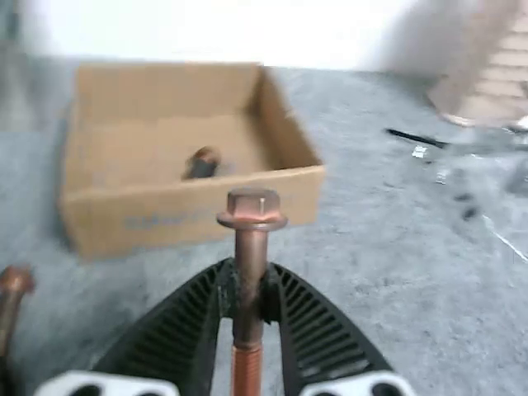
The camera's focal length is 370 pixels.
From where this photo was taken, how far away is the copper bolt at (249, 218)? 11.1 cm
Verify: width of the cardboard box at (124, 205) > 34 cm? no
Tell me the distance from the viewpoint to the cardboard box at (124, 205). 20.3 cm
